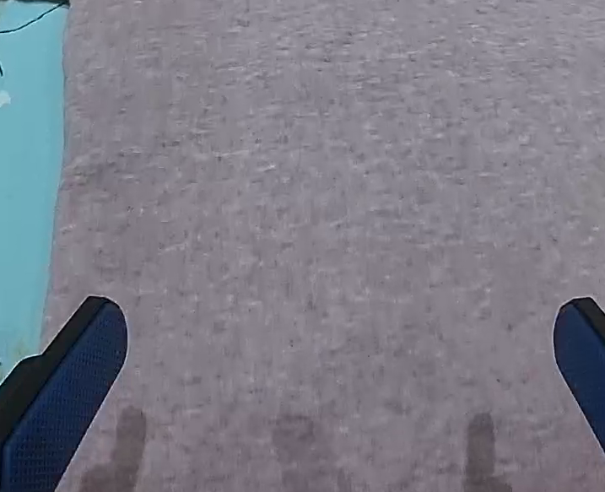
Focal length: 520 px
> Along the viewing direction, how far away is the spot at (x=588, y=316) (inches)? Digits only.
3.8
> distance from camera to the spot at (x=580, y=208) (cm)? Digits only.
15.5
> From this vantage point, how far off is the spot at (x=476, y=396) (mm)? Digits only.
142
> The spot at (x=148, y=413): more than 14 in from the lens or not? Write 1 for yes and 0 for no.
0
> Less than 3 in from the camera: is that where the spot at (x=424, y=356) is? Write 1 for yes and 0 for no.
0
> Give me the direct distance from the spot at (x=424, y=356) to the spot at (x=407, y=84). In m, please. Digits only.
0.098
